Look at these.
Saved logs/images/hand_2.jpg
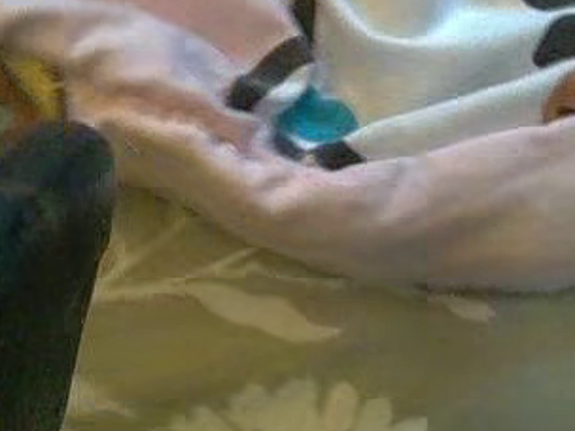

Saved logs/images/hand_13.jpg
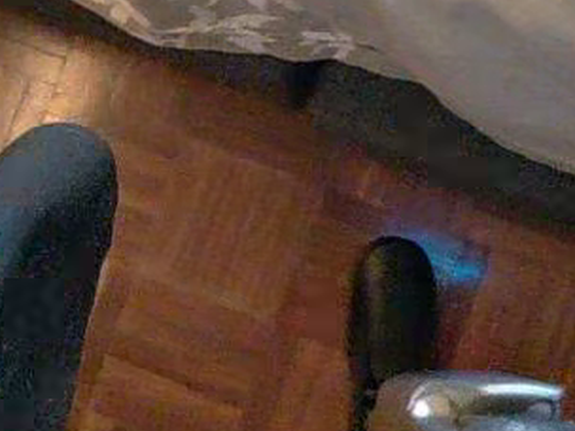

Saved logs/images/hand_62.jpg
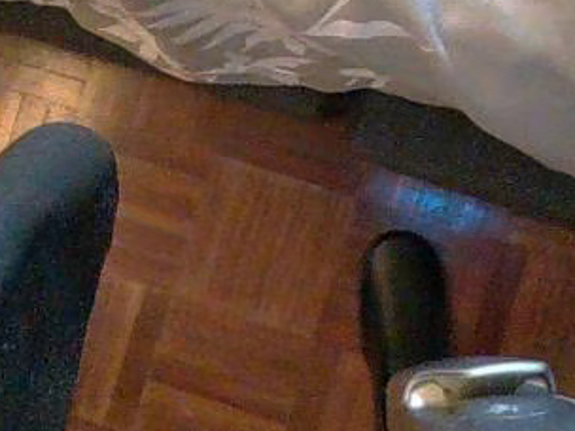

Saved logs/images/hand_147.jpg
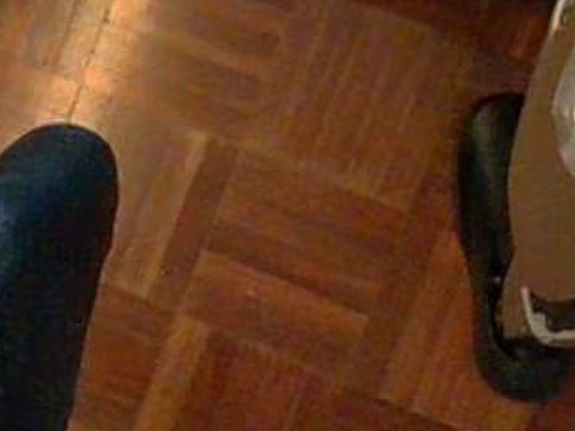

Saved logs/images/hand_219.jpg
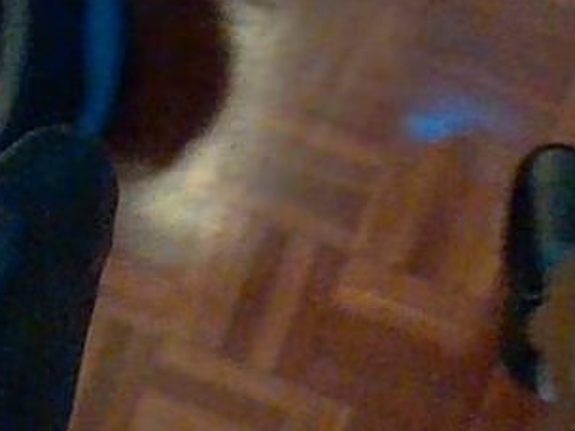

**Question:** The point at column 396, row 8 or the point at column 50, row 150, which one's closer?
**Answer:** the point at column 50, row 150

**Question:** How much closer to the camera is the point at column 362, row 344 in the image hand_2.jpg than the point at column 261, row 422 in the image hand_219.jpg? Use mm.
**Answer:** 465 mm

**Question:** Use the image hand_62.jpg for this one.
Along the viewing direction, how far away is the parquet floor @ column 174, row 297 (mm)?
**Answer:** 693 mm

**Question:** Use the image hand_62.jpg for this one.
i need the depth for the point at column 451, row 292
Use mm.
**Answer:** 668 mm

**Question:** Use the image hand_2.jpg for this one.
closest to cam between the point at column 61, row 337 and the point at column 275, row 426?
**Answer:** the point at column 61, row 337

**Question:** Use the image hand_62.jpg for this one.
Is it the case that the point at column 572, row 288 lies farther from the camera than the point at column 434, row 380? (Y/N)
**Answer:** Y

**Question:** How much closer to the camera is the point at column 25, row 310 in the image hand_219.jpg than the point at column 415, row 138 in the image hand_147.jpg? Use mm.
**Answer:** 488 mm

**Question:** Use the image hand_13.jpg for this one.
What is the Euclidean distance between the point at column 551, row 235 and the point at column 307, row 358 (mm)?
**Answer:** 236 mm

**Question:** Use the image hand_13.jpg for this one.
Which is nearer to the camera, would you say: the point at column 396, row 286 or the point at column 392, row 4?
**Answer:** the point at column 392, row 4

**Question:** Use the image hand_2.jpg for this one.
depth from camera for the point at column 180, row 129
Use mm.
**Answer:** 209 mm

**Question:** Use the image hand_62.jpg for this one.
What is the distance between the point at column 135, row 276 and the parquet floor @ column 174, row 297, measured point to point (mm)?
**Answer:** 39 mm

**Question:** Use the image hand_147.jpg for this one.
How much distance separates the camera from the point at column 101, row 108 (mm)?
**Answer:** 584 mm

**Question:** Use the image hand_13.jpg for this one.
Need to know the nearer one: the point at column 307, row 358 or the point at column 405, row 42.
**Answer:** the point at column 405, row 42

